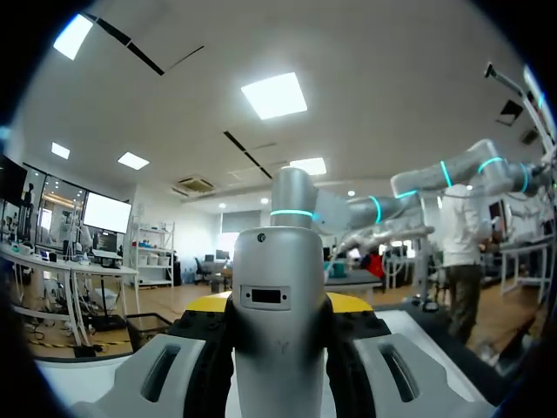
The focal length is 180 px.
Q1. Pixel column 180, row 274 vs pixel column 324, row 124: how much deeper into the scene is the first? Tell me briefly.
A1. Roughly 2.33 m.

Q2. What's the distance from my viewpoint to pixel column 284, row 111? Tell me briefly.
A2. Looks like 1.92 m.

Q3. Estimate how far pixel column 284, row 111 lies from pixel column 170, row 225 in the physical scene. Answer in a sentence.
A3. I get 4.54 m.

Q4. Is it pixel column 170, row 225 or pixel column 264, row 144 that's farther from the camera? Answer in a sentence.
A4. Pixel column 170, row 225 is further away.

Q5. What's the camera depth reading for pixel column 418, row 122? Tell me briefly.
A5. Depth: 1.85 m.

